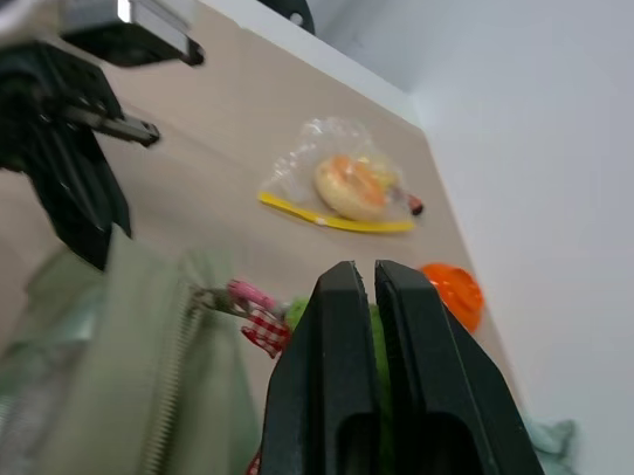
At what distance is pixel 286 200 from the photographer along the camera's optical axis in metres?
0.489

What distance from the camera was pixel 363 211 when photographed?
537 millimetres

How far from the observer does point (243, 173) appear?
0.481 metres

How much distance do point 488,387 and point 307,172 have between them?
17.98 inches

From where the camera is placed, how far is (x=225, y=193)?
449 millimetres

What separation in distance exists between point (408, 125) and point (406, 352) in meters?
0.808

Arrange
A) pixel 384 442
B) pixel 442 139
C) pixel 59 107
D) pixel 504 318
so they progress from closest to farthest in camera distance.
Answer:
pixel 384 442 → pixel 59 107 → pixel 504 318 → pixel 442 139

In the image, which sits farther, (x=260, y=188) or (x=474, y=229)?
(x=474, y=229)

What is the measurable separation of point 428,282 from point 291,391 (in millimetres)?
31

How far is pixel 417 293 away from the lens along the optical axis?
0.076 m

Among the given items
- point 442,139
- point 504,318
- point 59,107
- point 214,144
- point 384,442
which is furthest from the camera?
point 442,139

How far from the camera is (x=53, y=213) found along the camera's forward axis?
186 mm

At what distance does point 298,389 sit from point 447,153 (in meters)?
0.761

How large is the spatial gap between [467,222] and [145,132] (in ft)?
1.822

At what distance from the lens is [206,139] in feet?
1.552

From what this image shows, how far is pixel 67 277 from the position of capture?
190 mm

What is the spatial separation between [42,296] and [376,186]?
42.3 centimetres

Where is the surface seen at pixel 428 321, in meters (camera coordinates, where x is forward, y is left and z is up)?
(0.071, -0.017, -0.013)

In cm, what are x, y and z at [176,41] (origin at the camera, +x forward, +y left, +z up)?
(19.4, 6.0, 8.4)

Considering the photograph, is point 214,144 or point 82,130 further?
point 214,144

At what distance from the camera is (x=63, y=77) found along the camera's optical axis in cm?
19.1

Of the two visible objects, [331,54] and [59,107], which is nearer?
[59,107]

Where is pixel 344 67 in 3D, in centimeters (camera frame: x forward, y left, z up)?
(80.5, -4.9, 30.0)
